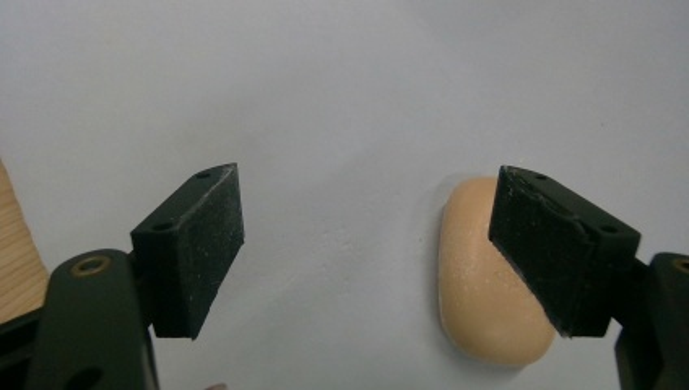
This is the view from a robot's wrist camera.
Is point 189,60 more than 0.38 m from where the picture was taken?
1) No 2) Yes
1
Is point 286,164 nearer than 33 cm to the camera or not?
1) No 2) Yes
2
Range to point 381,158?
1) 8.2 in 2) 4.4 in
1
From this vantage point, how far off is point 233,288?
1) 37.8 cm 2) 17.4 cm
2
